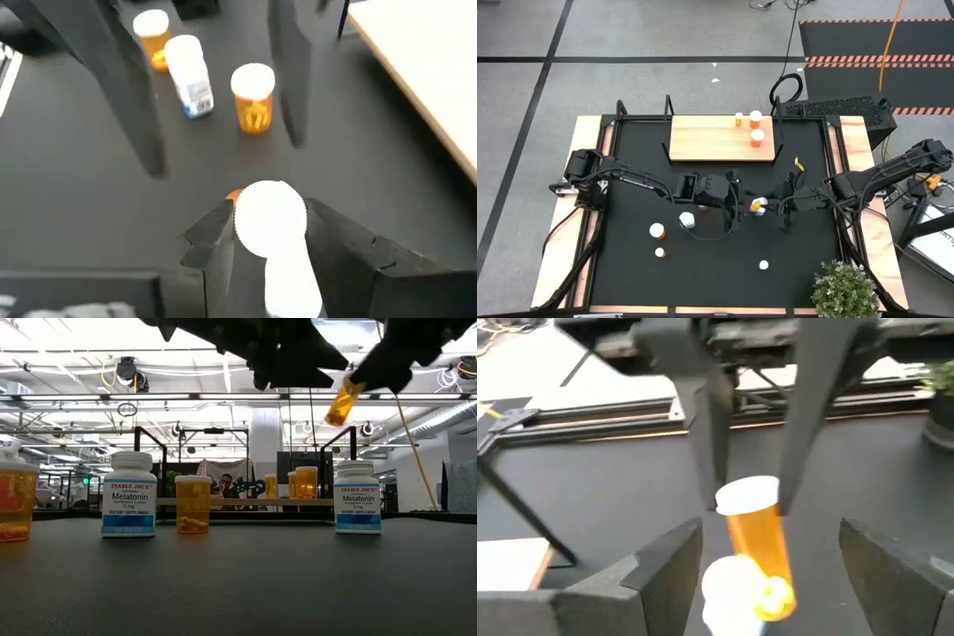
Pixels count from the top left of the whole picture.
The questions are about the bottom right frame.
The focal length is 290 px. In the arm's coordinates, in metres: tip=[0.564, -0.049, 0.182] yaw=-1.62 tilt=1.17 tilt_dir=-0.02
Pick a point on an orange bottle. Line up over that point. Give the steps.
Orange bottle: pixel (757, 540)
Going straight down, the gripper lands at: (772, 591)
Offset right in the picture ≈ -0.005 m
Offset up in the picture ≈ 0.010 m
Picture right, in the arm's axes = (cos(yaw), sin(yaw)) = (cos(-1.62), sin(-1.62)) = (-0.049, -0.999)
Picture up, in the arm's axes = (-sin(yaw), cos(yaw)) = (0.999, -0.049)
Move = offset right × picture right + offset up × picture up = -0.005 × (-0.049, -0.999) + 0.010 × (0.999, -0.049) = (0.010, 0.005) m
New position = tip + move = (0.564, -0.049) + (0.010, 0.005) = (0.574, -0.044) m
Distance to move = √(0.010² + 0.005²) = 0.011 m
Already lined up (within 0.02 m)? 0.011 < 0.02, so yes
